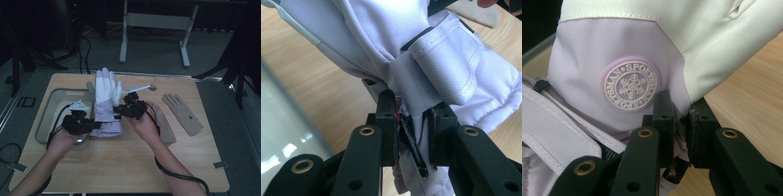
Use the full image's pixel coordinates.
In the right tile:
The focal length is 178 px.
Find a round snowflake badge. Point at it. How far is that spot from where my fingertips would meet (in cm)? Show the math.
Where the fingertips would meet: at (673, 108), depth: about 11.2 cm
Round snowflake badge: at (630, 86), depth: about 8.3 cm
Ahead = object depth - fingertip depth = 8.3 - 11.2 = -2.9 cm
Right of the fingertips: about -2.2 cm
Down from the fingertips: about -1.2 cm
Total distance = sqrt(ahead^2 + right^2 + down^2) = sqrt((-2.9)^2 + (-2.2)^2 + (-1.2)^2) = 3.8 cm
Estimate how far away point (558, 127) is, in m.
0.080
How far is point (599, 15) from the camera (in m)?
0.074
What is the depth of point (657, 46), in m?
0.081
